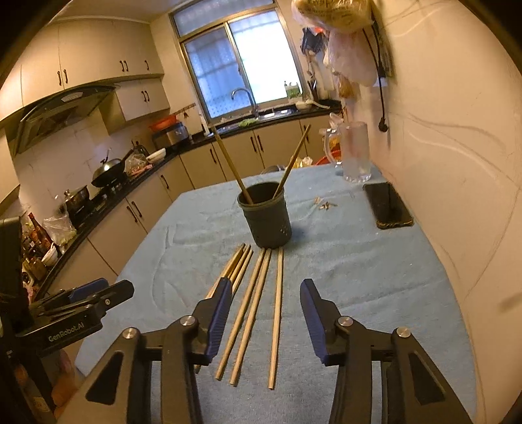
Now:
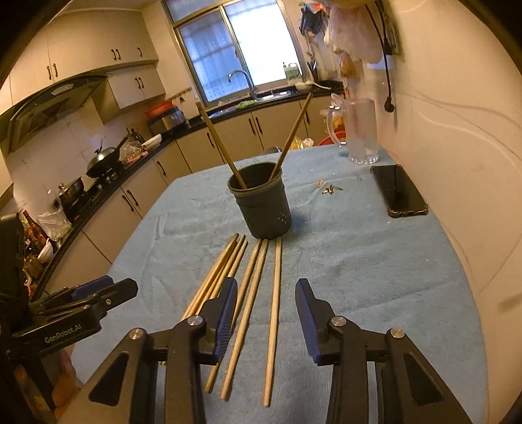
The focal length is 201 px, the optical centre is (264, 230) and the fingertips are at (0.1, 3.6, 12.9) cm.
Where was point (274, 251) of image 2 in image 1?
[276, 259]
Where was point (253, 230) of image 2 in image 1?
[258, 241]
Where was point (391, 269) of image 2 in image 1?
[379, 272]
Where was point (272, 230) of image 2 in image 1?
[275, 241]
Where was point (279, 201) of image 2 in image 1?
[281, 216]
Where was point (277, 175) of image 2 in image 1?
[280, 193]
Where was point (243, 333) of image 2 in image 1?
[250, 327]
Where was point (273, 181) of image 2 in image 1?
[276, 198]
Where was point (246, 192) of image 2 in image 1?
[253, 207]
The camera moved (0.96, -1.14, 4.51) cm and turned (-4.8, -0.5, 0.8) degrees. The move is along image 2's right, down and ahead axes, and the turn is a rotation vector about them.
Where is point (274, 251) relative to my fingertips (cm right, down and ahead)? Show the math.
Same point in image 1: (276, 259)
Lens distortion: small
With the camera's turn undone = (276, 259) rotated by (4.8, 0.5, -0.8) degrees = (278, 242)
Shift in y = 242 - 251 = -9 px, too small to triangulate
Depth ≈ 30.2 cm
Right of the camera = (x - centre x) * depth / focal length = (274 - 264) * 30.2 / 201 = 1.5 cm
Down from the camera = (y - centre y) * depth / focal length = (251 - 230) * 30.2 / 201 = 3.2 cm
Offset = (right, down, depth) - fingertips = (1.5, 3.2, 30.2) - (0.1, 3.6, 12.9) = (1.4, -0.4, 17.3) cm
If I closed now, would that point be between the fingertips? no
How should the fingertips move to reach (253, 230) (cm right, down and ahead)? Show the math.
Same point in image 1: (258, 241)
Lens distortion: small
With the camera's turn undone = (258, 241) rotated by (4.8, 0.5, -0.8) degrees = (260, 224)
Shift in x = 260 - 253 = 7 px, too small to triangulate
Depth ≈ 32.4 cm
Right of the camera = (x - centre x) * depth / focal length = (253 - 264) * 32.4 / 201 = -1.8 cm
Down from the camera = (y - centre y) * depth / focal length = (230 - 230) * 32.4 / 201 = 0.0 cm
Offset = (right, down, depth) - fingertips = (-1.8, 0.0, 32.4) - (0.1, 3.6, 12.9) = (-1.9, -3.6, 19.5) cm
If I closed now, would that point be between the fingertips? no
